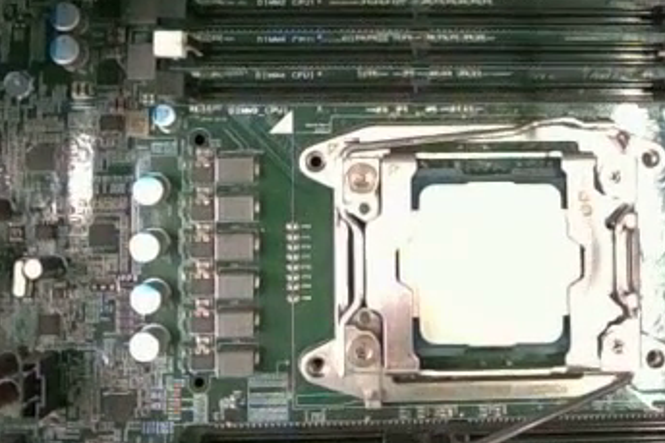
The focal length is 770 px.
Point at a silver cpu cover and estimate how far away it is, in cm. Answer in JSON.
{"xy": [488, 240], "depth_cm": 20.5}
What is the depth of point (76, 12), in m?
0.204
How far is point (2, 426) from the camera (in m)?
0.204
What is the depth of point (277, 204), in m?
0.211
